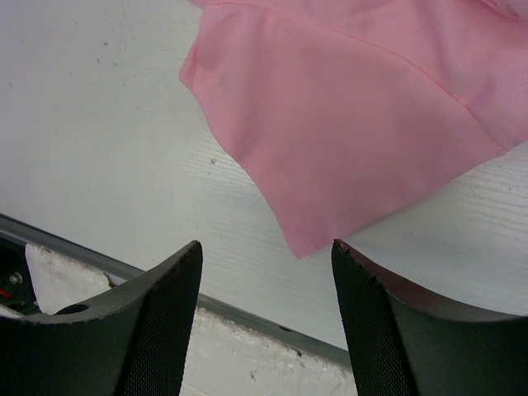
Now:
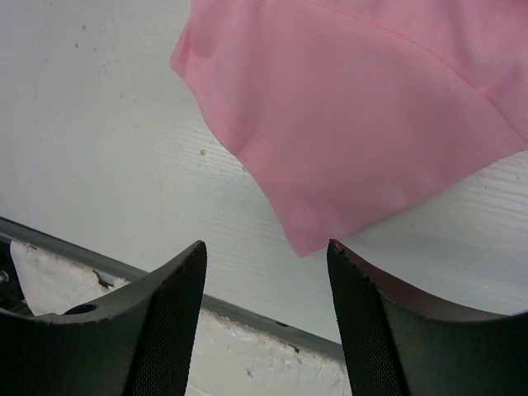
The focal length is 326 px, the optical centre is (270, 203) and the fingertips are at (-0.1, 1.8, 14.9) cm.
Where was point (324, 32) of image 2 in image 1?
[320, 48]
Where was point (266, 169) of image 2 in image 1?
[266, 175]
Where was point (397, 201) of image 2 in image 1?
[388, 205]
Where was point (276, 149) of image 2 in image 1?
[278, 157]
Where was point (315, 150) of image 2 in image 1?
[313, 157]
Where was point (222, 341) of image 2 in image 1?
[227, 345]
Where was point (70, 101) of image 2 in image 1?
[90, 112]
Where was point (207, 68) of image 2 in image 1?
[213, 80]
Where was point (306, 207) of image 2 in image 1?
[306, 211]
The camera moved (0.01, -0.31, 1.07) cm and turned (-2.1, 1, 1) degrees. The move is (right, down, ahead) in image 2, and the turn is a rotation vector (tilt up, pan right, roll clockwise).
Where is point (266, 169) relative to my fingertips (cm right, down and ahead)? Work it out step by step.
In image 1: (266, 175)
Lens distortion: small
Without the rotation = (266, 175) rotated by (2.1, -1, -1) degrees = (260, 163)
Disparity in x = 260 - 266 = -6 px, too small to triangulate
Estimated depth ≈ 19.6 cm
Right of the camera = (x - centre x) * depth / focal length = (266 - 270) * 19.6 / 326 = -0.2 cm
Down from the camera = (y - centre y) * depth / focal length = (169 - 203) * 19.6 / 326 = -2.0 cm
Offset = (right, down, depth) - fingertips = (-0.2, -2.0, 19.6) - (-0.1, 1.8, 14.9) = (-0.1, -3.8, 4.7) cm
Between the fingers? no
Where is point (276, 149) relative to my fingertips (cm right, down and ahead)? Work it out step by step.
In image 1: (278, 157)
Lens distortion: small
Without the rotation = (278, 157) rotated by (2.1, -1, -1) degrees = (271, 145)
Disparity in x = 271 - 276 = -5 px, too small to triangulate
Estimated depth ≈ 18.9 cm
Right of the camera = (x - centre x) * depth / focal length = (276 - 270) * 18.9 / 326 = 0.3 cm
Down from the camera = (y - centre y) * depth / focal length = (149 - 203) * 18.9 / 326 = -3.1 cm
Offset = (right, down, depth) - fingertips = (0.3, -3.1, 18.9) - (-0.1, 1.8, 14.9) = (0.4, -4.9, 4.0) cm
Between the fingers? no
